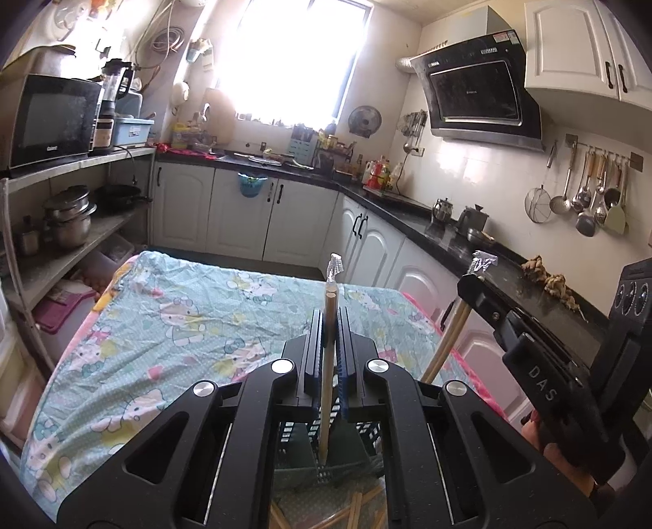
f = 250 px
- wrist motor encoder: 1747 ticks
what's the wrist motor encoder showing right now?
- it's showing 1747 ticks.
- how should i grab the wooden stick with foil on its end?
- hold it by the bare wooden part and avoid squeezing the foil so it doesn't crumple or tear.
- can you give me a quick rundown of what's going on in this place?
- it's a kitchen with white cabinets, a dark countertop and a bright window at the back. a table covered with a patterned cloth sits in the middle, and black gripper arms reach in from the bottom of the view. there's also shelving on the left and a row of utensils hanging on the right wall.
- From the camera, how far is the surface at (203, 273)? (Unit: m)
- ~0.54 m.
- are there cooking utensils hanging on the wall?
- yes, on the right
